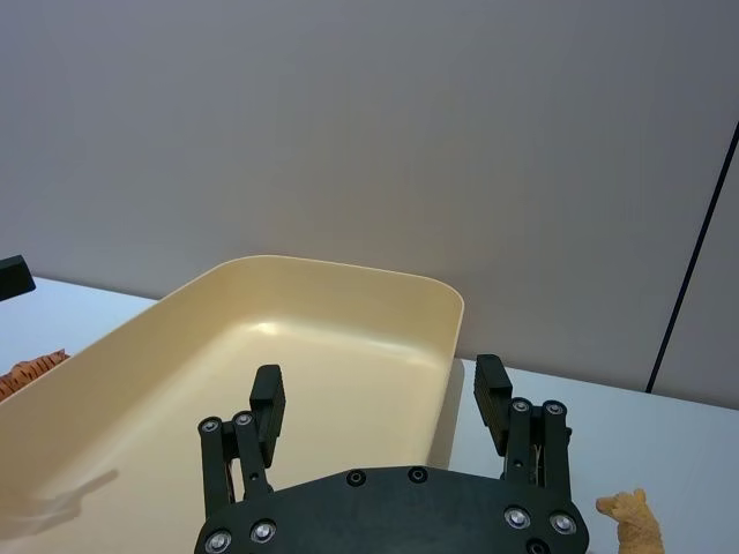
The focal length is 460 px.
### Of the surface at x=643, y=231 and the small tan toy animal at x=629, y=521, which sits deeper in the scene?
The surface at x=643, y=231 is the more distant one.

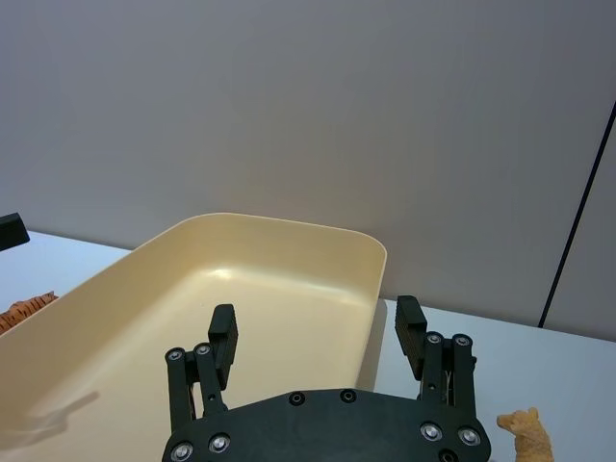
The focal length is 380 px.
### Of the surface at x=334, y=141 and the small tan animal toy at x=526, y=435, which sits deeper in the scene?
The surface at x=334, y=141 is the more distant one.

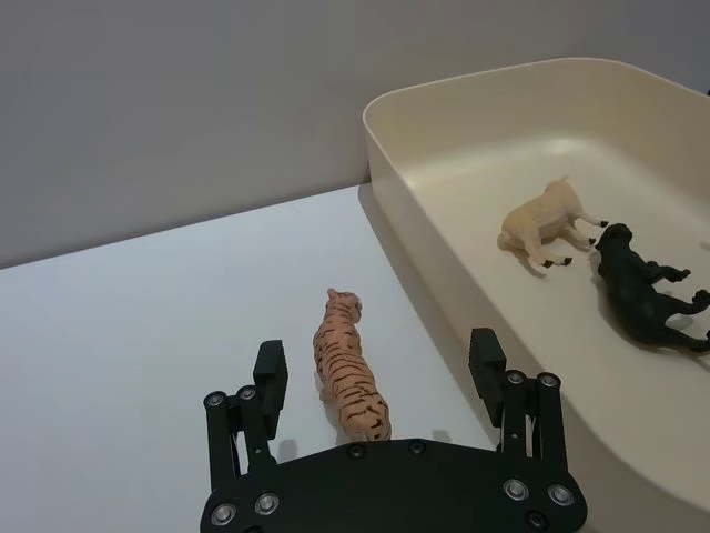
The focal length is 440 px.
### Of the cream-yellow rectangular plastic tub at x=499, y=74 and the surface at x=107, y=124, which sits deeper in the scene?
The cream-yellow rectangular plastic tub at x=499, y=74 is the more distant one.

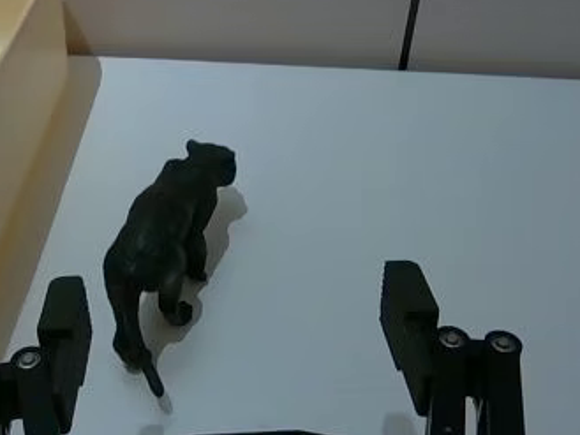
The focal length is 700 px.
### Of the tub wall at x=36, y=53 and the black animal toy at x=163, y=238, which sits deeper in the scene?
The tub wall is the more distant one.

